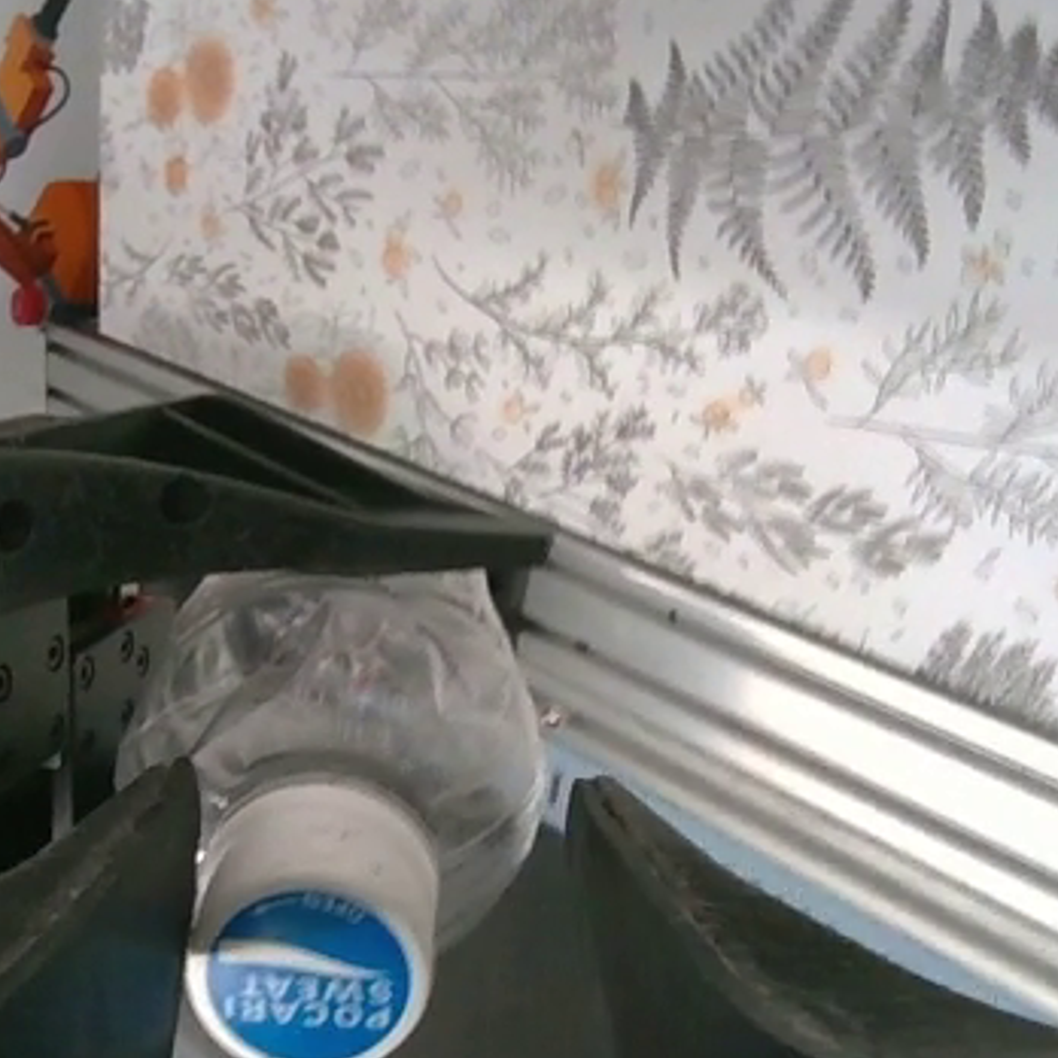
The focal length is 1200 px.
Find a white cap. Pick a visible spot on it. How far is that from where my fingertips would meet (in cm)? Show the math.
Where the fingertips would meet: at (381, 794), depth ~ 14.9 cm
White cap: at (311, 950), depth ~ 13.6 cm
Ahead = object depth - fingertip depth = 13.6 - 14.9 = -1.3 cm
Right of the fingertips ~ -0.8 cm
Down from the fingertips ~ 1.6 cm
Straight-line distance = sqrt(ahead**2 + right**2 + down**2) = sqrt((-1.3)**2 + (-0.8)**2 + 1.6**2) = 2.2 cm
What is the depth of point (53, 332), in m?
0.763
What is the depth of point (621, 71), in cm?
42.7
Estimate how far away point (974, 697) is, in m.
0.387
